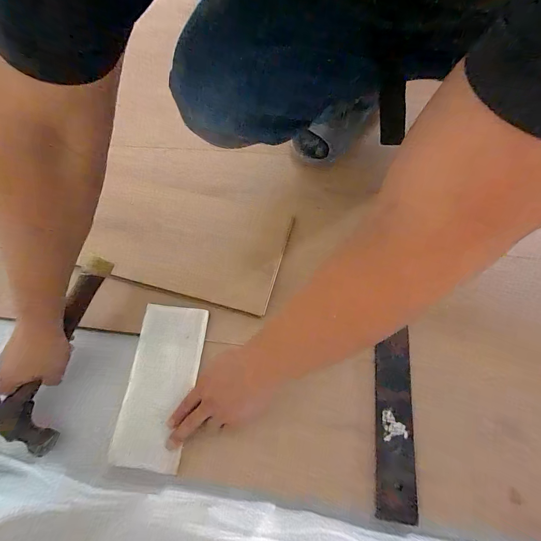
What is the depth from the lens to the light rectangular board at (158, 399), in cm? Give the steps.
Edge pixels: (174, 306), (141, 469)
True size parallel to the image plane ≈ 25.6 cm
Size in the image = sqrt((174 - 141)^2 + (469 - 306)^2) = 166 px
Focal length ≈ 290 px
Depth = focal length * true size / size in the image = 290 * 25.6 / 166 = 44.7 cm
